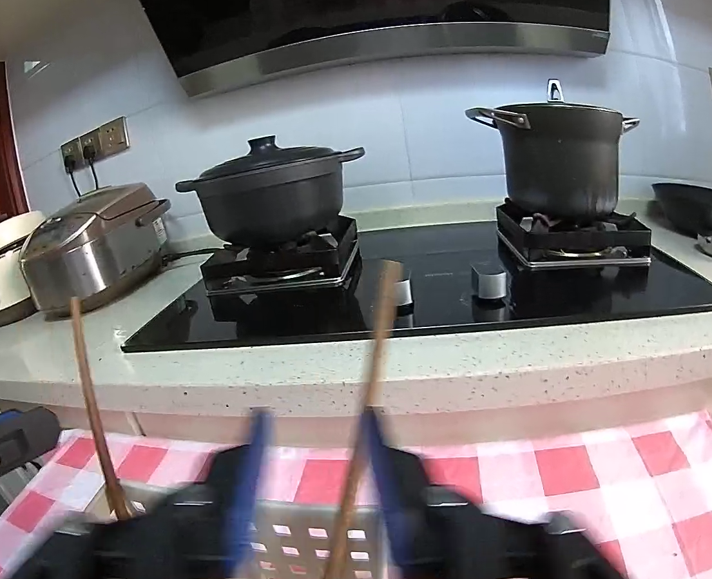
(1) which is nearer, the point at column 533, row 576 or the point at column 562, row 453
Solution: the point at column 533, row 576
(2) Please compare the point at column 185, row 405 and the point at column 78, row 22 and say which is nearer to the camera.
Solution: the point at column 185, row 405
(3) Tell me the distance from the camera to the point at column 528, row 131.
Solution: about 48.2 cm
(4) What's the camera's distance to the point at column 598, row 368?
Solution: about 29.7 cm
